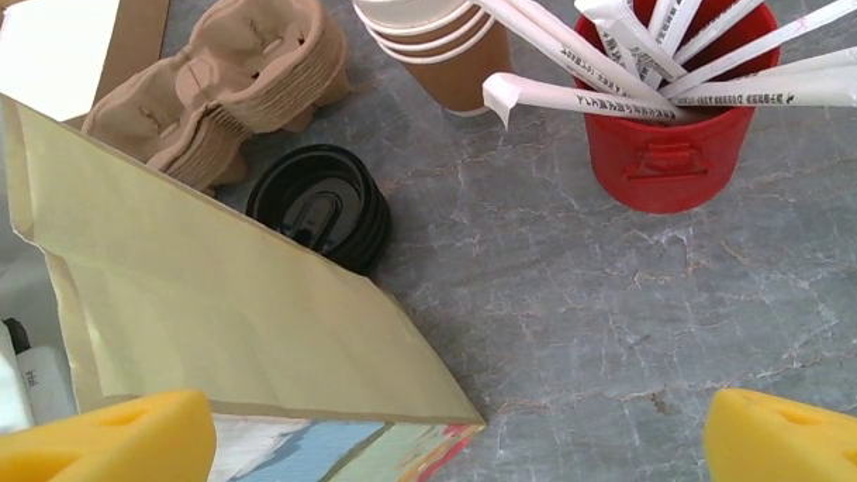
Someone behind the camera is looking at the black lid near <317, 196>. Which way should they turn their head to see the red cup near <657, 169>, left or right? right
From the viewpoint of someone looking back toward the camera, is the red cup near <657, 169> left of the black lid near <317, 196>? yes
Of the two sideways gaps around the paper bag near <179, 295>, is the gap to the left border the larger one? no
